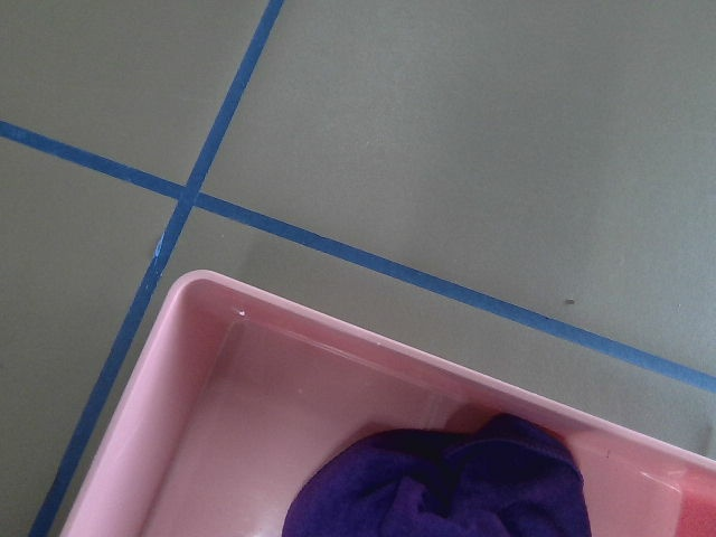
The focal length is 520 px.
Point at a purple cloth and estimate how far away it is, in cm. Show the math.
Position in the image: (448, 482)
Endpoints: (314, 475), (581, 475)
Span in pixels = 581 - 314 = 267 px
Real span ~ 15.8 cm
Distance from the camera = focal length * real span / span in pixels = 520 * 15.8 / 267 = 30.8 cm
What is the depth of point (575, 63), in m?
0.380
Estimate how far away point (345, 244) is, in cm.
34.3
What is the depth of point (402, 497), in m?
0.286
